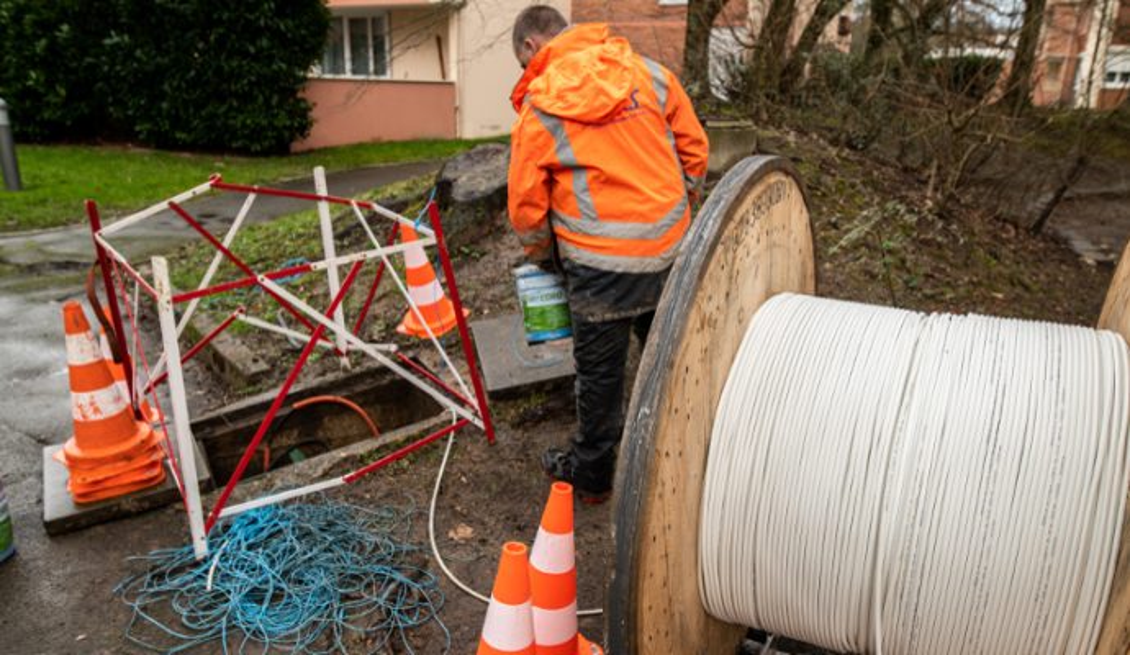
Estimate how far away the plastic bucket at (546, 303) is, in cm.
386.1
